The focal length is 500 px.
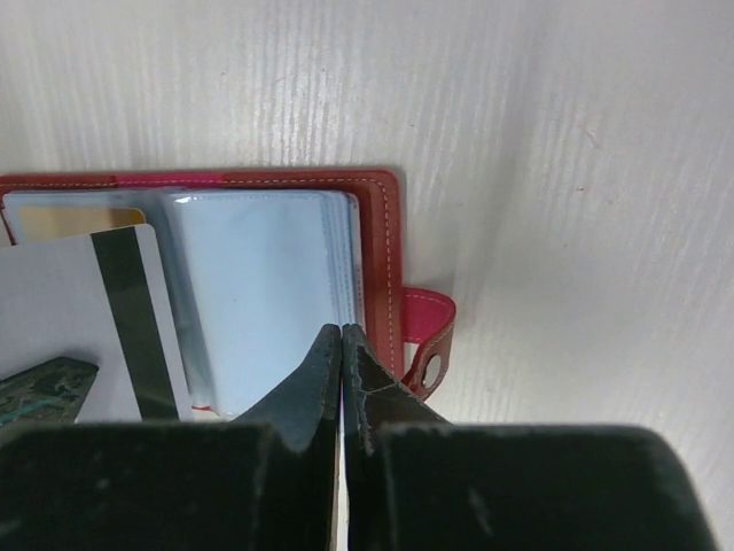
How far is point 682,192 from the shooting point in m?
0.139

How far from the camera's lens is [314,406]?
8.4cm

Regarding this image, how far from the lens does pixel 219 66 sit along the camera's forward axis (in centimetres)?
15.1

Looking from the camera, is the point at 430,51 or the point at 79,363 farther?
the point at 79,363

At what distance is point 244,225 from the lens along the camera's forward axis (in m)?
0.160

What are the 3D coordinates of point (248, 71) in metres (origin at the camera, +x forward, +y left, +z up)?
(0.150, 0.036, 0.062)

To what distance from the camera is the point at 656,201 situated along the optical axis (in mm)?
142

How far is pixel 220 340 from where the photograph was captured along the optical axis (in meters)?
0.185

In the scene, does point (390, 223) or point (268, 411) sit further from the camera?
point (390, 223)

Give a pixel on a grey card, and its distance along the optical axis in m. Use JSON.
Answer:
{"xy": [57, 309], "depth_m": 0.153}

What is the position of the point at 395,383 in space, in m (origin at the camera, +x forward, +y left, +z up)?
(0.097, -0.005, -0.021)

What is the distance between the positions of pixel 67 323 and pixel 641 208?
0.179m

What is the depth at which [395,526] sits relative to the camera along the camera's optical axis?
31 mm

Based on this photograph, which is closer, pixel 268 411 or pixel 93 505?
pixel 93 505

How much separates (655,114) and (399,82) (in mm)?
68

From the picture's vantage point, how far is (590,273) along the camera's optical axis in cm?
15.4

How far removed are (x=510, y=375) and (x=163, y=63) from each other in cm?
15.5

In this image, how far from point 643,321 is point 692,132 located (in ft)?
0.189
